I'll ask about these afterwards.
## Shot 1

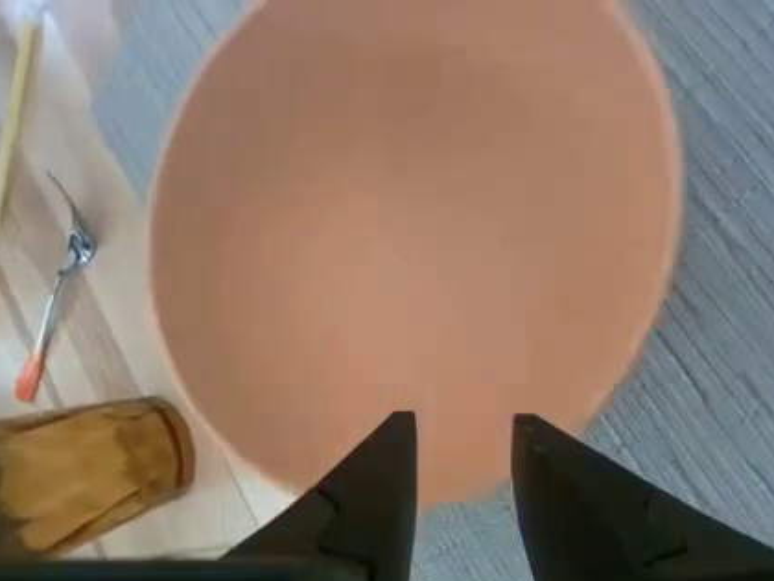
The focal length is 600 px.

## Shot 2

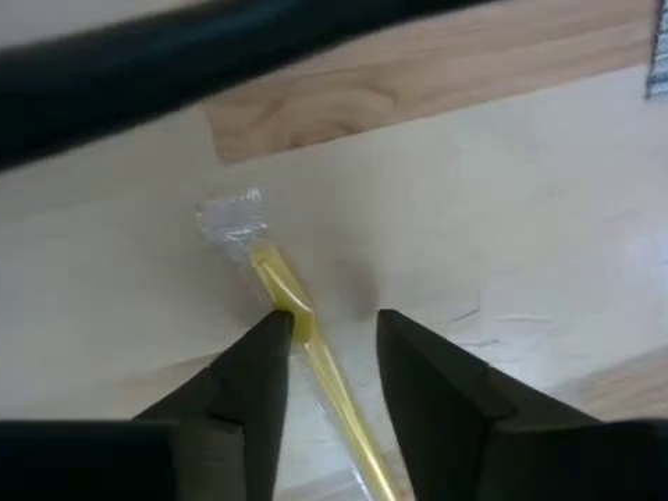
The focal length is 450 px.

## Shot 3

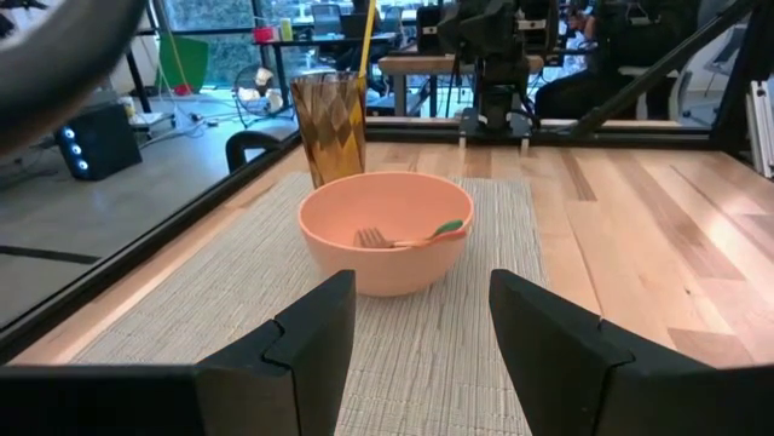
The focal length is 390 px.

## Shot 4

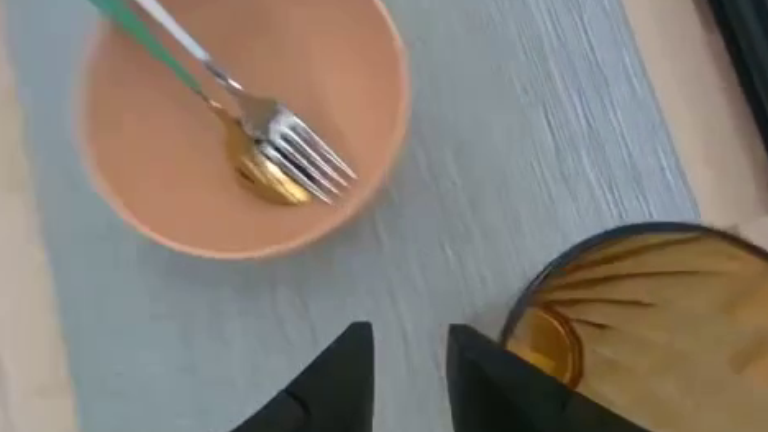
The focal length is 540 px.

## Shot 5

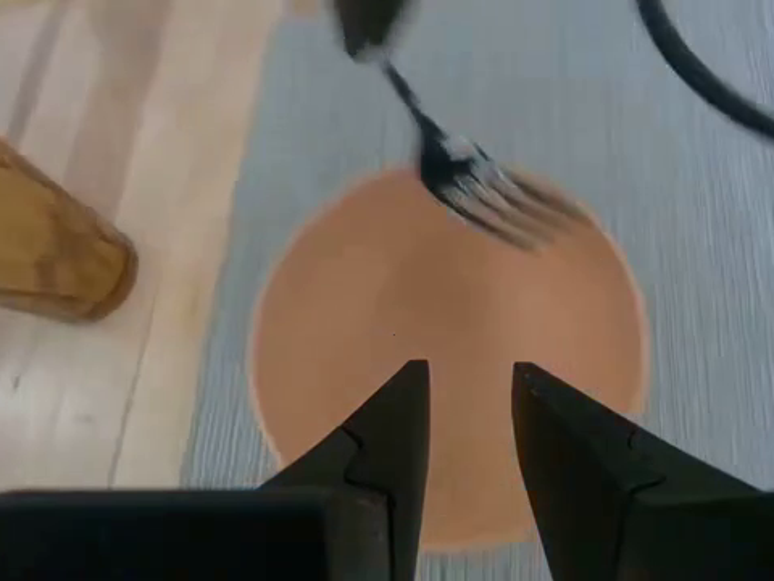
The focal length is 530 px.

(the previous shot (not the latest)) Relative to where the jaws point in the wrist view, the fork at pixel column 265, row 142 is 0.4 in up.
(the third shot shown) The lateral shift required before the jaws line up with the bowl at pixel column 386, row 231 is 0.6 in left.
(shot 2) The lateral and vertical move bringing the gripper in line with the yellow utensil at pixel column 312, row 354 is 0.2 in left and 0.3 in down.
